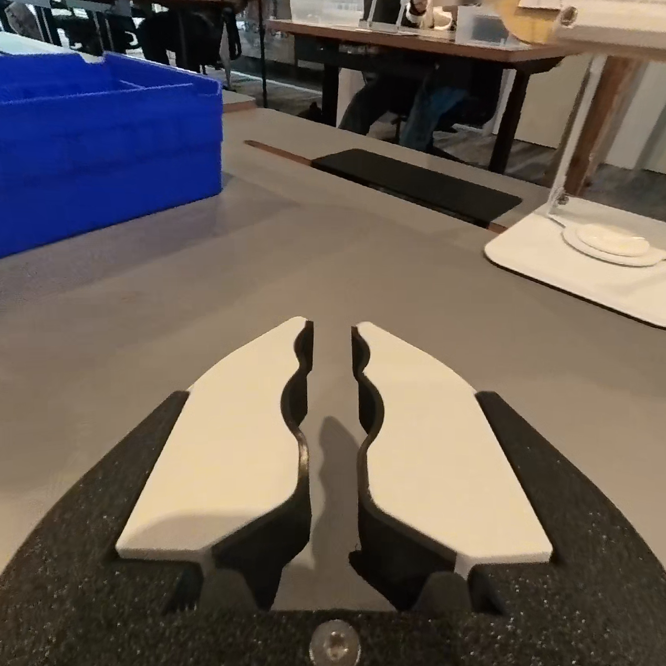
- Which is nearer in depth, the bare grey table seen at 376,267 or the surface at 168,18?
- The bare grey table seen at 376,267 is nearer.
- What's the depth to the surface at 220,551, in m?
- Estimated at 0.061 meters.
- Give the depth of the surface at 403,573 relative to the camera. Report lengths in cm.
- The camera is 6.9 centimeters from the surface at 403,573.
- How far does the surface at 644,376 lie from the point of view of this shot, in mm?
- It's about 262 millimeters away.
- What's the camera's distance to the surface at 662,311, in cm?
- 31.6 centimeters, roughly.
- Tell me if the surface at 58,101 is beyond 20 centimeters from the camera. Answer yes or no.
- yes
